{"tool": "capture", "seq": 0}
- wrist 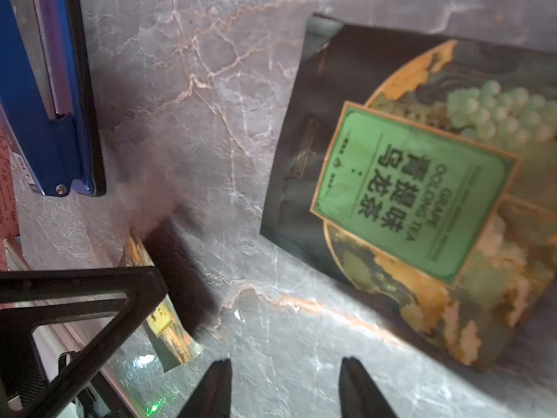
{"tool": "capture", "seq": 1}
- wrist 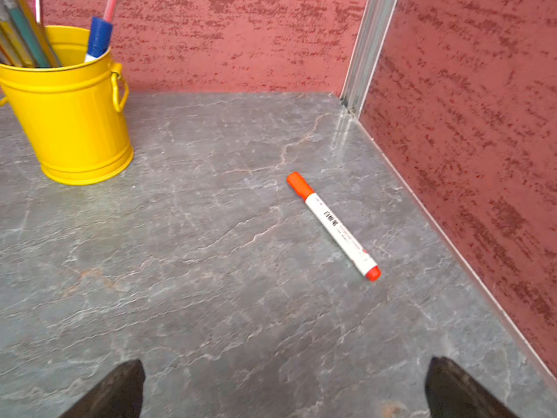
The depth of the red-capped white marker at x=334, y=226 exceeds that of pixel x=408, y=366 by 6.9 cm.
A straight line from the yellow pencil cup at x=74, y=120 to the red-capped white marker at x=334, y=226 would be 26.1 cm long.
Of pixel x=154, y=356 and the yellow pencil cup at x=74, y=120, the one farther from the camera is the yellow pencil cup at x=74, y=120.
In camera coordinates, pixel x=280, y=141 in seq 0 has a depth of 11.6 cm.
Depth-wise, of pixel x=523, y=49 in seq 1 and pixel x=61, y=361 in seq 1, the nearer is pixel x=61, y=361 in seq 1.
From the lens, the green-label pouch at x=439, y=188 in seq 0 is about 8.4 cm away.
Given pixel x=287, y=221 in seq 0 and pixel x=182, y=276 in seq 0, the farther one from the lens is pixel x=182, y=276 in seq 0.
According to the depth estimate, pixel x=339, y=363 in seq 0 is 12.5 cm from the camera.
